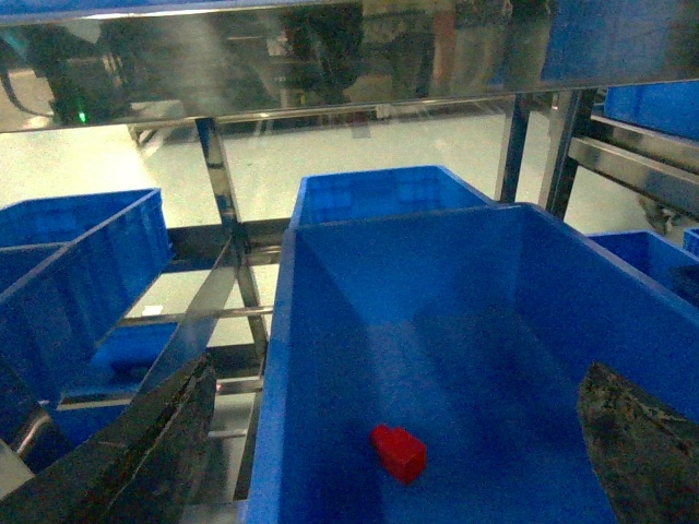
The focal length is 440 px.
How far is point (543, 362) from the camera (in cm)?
56.3
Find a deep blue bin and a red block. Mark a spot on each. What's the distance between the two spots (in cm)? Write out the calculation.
Deep blue bin: at (524, 284), depth ≈ 63.4 cm
Red block: at (399, 450), depth ≈ 41.5 cm
Offset across the image ≈ 25.7 cm
Depth offset = 63.4 - 41.5 = 21.9 cm
Straight-line distance = √(offset across the image² + depth offset²) = √(25.7² + 21.9²) = 33.8 cm
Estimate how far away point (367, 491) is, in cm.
41.4
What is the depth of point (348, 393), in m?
0.54
